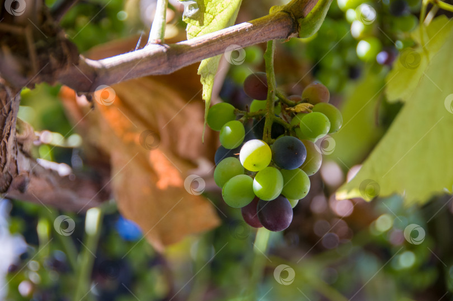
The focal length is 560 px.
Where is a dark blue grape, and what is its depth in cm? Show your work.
Location: (288, 153)
Opposite edges: (272, 144), (304, 161)
Size in the image = sqrt((304 - 272)**2 + (161 - 144)**2) = 36 px
True size ~ 1.5 cm
Depth = focal length * true size / size in the image = 560 * 1.5 / 36 = 23.3 cm
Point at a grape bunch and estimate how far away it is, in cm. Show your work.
Location: (271, 153)
Opposite edges: (244, 220), (311, 83)
Size in the image = sqrt((311 - 244)**2 + (220 - 83)**2) = 153 px
True size ~ 6.9 cm
Depth = focal length * true size / size in the image = 560 * 6.9 / 153 = 25.3 cm
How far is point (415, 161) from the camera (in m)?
0.354
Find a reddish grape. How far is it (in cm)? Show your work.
Location: (275, 214)
Opposite edges: (256, 209), (292, 218)
Size in the image = sqrt((292 - 256)**2 + (218 - 209)**2) = 37 px
True size ~ 1.6 cm
Depth = focal length * true size / size in the image = 560 * 1.6 / 37 = 24.2 cm
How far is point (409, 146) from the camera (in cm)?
34.9
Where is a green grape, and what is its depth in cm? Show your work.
Location: (311, 159)
Opposite edges: (310, 141), (312, 175)
Size in the image = sqrt((312 - 310)**2 + (175 - 141)**2) = 34 px
True size ~ 1.6 cm
Depth = focal length * true size / size in the image = 560 * 1.6 / 34 = 26.4 cm
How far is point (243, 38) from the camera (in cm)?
22.3
